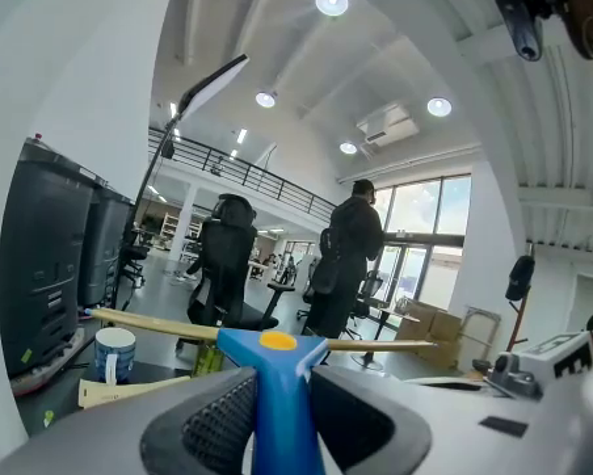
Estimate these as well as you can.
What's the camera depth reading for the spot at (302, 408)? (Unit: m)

approximately 0.08 m

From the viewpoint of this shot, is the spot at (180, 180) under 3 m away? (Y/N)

N

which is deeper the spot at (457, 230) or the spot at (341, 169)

the spot at (341, 169)

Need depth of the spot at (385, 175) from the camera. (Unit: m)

approximately 5.91 m

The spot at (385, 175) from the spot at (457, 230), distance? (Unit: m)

approximately 2.72 m

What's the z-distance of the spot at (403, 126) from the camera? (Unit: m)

approximately 4.64 m

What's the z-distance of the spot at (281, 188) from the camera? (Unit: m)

approximately 6.19 m

